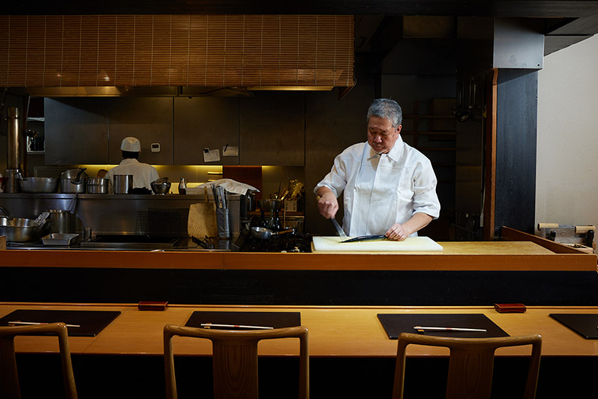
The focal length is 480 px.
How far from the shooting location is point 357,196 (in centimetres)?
310

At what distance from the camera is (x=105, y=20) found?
3342 mm

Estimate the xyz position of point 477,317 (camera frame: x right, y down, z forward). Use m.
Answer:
(0.72, 0.48, 1.97)

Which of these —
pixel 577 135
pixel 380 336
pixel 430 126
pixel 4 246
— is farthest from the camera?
pixel 430 126

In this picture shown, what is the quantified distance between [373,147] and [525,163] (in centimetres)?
118

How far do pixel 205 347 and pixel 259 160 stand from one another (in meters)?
4.59

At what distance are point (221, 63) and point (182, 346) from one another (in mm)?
2214

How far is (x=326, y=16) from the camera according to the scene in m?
3.23

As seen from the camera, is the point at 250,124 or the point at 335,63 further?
the point at 250,124

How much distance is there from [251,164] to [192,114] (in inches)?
39.7

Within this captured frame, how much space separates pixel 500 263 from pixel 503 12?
1.16m

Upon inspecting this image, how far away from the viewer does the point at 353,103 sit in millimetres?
6034

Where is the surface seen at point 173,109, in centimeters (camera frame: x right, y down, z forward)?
(-163, -117, 610)

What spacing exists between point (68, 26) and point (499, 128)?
3.13 metres

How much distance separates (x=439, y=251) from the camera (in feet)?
7.44

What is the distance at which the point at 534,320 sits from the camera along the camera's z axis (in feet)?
6.55

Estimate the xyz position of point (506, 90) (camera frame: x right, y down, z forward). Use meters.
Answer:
(1.43, -0.76, 3.30)

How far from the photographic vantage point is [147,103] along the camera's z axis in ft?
20.0

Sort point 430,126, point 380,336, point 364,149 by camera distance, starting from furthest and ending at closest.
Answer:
point 430,126
point 364,149
point 380,336

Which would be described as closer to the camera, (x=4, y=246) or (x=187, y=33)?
(x=4, y=246)

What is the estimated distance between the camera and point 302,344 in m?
1.32

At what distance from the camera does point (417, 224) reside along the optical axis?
2675mm

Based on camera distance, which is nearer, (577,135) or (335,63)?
(335,63)
